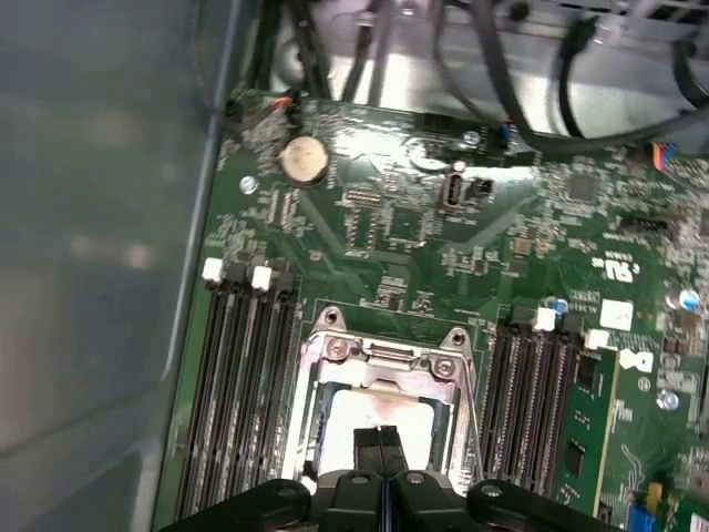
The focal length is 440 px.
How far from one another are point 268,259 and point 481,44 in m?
0.117

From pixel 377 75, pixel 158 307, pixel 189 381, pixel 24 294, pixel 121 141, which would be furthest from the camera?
pixel 377 75

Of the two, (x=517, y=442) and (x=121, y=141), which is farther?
(x=517, y=442)

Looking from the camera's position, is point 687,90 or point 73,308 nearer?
point 73,308

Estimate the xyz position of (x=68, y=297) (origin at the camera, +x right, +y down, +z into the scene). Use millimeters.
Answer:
(-76, 7, 117)

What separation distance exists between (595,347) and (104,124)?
0.606 ft

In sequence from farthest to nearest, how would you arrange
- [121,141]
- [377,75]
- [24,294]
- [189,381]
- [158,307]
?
[377,75]
[189,381]
[158,307]
[121,141]
[24,294]

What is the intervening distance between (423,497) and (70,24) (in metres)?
0.137

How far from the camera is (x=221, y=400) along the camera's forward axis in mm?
190

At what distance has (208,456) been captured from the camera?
0.621 feet

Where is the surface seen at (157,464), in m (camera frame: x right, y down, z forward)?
(-0.085, 0.085, 0.191)

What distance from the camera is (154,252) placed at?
0.529 feet

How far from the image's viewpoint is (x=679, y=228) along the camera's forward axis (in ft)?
0.624

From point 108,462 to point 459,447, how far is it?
0.445 feet

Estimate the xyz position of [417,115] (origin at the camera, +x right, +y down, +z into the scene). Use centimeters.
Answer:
(2.9, -6.9, 19.6)

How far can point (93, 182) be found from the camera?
120 mm

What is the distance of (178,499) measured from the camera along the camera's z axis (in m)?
0.189

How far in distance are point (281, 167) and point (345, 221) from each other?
0.121 feet

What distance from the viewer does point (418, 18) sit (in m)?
0.212

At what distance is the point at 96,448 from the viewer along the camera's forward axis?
0.143 metres

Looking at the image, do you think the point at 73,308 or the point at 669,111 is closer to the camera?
the point at 73,308

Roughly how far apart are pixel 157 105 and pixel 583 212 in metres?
0.175

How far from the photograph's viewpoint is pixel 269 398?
0.190m
